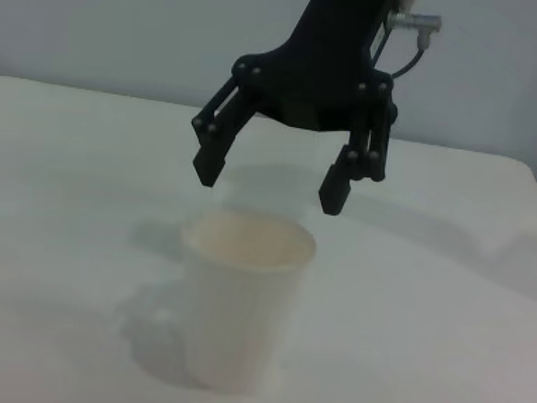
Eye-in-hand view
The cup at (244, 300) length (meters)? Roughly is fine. 0.10
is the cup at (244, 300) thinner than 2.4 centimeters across no
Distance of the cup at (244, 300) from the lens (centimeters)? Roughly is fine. 43
